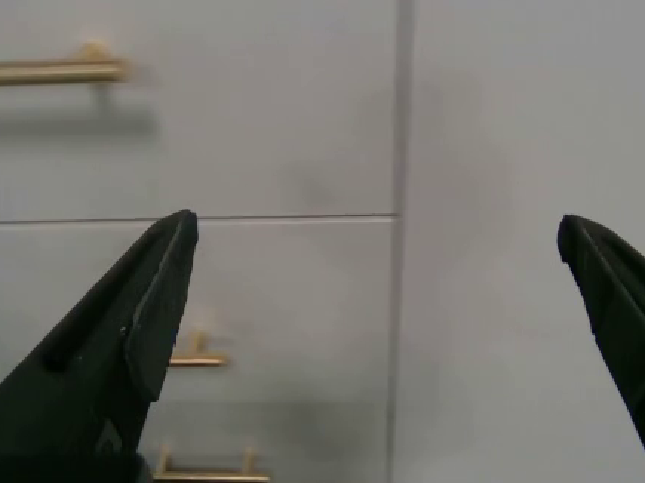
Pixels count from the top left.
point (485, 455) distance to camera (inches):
19.7
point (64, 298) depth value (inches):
13.1
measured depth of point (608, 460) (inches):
20.0
